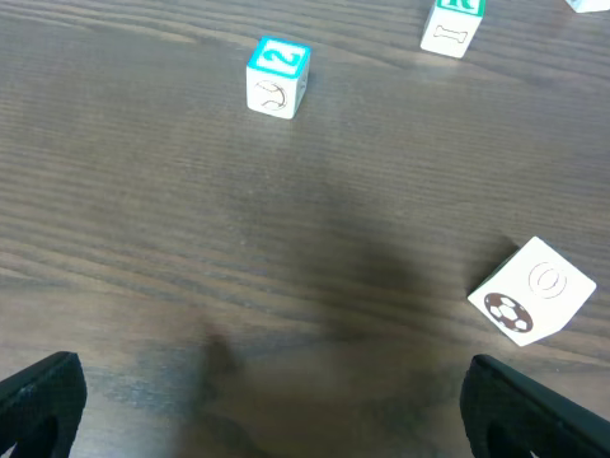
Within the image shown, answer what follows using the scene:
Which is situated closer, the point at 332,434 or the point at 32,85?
the point at 332,434

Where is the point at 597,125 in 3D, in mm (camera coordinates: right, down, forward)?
(179, -64, 268)

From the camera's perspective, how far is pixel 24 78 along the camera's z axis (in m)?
0.244

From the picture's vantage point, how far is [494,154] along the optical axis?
24.8cm

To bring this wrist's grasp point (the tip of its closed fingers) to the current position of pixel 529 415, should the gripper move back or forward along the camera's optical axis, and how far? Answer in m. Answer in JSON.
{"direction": "back", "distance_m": 0.020}

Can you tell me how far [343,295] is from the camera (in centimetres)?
19.6

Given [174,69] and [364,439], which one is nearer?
[364,439]

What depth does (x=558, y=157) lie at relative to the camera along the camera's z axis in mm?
251

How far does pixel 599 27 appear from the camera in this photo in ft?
1.047

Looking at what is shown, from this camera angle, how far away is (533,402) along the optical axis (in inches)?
2.94

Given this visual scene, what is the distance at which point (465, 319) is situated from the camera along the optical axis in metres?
0.196

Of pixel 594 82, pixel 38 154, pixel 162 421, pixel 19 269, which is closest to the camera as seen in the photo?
pixel 162 421

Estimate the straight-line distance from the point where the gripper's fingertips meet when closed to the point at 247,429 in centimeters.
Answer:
8.4

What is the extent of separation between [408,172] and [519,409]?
171 mm

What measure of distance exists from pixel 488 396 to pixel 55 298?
179 mm

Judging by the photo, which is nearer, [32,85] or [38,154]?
[38,154]

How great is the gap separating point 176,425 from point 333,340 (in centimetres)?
7.5

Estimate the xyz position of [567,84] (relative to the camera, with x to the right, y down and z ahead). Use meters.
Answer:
(0.172, -0.095, 0.284)

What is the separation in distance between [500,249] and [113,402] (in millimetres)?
194

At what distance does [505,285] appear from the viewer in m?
0.176

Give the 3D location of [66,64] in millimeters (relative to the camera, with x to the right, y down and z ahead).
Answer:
(-154, -106, 253)

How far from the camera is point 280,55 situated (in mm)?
227

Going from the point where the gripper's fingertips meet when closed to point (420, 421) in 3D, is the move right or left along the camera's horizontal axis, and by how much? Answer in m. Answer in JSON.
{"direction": "right", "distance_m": 0.056}

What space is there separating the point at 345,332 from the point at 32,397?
0.135 metres

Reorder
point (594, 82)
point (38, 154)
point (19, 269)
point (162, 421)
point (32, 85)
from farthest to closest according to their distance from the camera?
point (594, 82) > point (32, 85) > point (38, 154) > point (19, 269) > point (162, 421)

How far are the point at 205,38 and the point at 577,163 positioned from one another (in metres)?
0.244

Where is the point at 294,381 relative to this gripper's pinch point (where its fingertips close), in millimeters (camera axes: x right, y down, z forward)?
(4, 31, 80)
